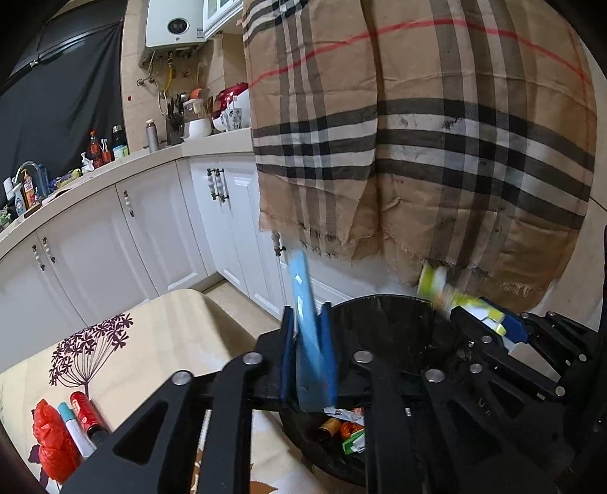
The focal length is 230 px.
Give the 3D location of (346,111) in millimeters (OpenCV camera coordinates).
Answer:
(53, -195, 271)

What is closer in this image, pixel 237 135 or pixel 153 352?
pixel 153 352

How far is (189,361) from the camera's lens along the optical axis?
0.576 feet

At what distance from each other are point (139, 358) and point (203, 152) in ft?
2.37

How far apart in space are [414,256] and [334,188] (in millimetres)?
157

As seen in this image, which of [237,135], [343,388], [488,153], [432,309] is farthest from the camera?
[237,135]

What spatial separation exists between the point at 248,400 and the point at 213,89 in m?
1.53

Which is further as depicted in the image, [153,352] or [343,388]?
[153,352]

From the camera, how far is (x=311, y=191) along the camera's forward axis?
1.273ft

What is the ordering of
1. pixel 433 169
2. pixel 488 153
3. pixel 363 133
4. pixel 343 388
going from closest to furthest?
pixel 343 388
pixel 488 153
pixel 433 169
pixel 363 133

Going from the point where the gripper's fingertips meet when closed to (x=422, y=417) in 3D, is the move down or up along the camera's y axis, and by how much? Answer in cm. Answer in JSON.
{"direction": "down", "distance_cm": 1.6}

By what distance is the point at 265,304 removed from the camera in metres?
0.93

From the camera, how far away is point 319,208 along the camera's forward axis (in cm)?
39.2

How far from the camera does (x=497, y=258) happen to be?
21.9 centimetres

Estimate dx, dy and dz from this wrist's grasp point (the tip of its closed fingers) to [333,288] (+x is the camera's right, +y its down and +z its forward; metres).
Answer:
(0.065, 0.047, 0.439)

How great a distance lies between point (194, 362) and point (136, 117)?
5.070 feet

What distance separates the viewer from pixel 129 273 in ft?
2.73

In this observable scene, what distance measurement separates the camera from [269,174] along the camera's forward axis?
1.504 ft

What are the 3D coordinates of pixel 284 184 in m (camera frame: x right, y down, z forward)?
(-0.042, -0.134, 0.428)

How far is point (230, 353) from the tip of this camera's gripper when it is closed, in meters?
0.11

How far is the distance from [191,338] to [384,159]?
0.31m

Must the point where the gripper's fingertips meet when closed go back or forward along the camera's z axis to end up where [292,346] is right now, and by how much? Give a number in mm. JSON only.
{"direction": "back", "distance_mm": 40}

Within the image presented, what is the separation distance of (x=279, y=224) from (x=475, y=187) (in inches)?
15.53

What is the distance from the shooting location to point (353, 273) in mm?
496

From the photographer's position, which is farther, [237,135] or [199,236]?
[199,236]

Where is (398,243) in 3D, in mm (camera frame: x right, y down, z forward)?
(130, -17, 316)

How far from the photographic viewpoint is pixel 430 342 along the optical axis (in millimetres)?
318
